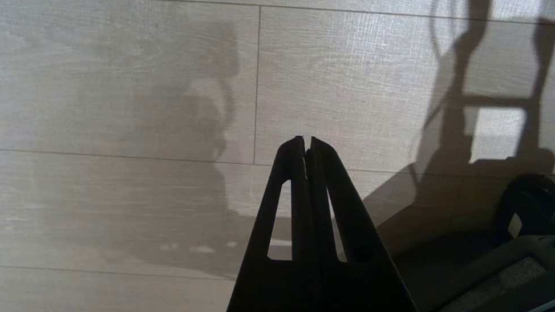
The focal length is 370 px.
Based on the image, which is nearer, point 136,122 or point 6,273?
point 136,122

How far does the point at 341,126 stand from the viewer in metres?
0.487

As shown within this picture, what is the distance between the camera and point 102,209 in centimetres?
53.8

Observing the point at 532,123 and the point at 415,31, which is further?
the point at 532,123

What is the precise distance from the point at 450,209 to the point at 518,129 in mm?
137

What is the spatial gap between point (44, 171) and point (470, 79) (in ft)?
1.912

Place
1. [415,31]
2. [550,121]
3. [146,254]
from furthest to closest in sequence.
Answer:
[146,254], [550,121], [415,31]

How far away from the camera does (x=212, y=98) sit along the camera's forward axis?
1.559ft

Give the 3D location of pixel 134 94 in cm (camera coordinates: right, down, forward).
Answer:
(-18.2, -7.9, 47.4)

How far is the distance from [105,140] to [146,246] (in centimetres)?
17.5

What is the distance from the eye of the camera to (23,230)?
0.556m

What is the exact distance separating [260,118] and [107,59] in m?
0.203

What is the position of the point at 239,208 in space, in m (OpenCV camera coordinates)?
(-0.054, 0.076, 0.534)

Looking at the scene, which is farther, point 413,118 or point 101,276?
point 101,276

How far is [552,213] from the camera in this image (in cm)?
41.7

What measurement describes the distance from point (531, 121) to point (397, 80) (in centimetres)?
18.7

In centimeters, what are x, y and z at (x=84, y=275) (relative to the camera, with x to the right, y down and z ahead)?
(-31.0, 19.2, 58.5)

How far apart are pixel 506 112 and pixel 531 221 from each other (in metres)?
0.139

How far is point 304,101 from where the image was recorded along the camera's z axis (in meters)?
0.475

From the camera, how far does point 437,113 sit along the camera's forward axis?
1.569ft

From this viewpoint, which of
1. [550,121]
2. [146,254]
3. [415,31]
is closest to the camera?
[415,31]

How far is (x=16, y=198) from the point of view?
0.536 metres

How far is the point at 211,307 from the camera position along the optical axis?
0.604 metres
